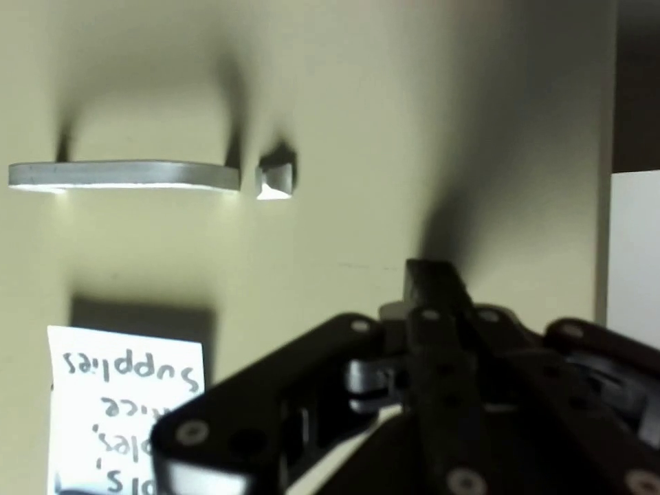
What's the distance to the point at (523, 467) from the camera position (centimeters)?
About 8.2 cm from the camera.
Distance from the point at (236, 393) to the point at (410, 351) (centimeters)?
That's roughly 3.7 cm.
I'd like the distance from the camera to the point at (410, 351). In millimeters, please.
106 mm or so.
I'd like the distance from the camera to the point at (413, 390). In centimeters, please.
Approximately 9.2 cm.
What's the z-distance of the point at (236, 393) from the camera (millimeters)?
The depth is 96 mm.
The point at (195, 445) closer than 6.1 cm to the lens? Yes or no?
no
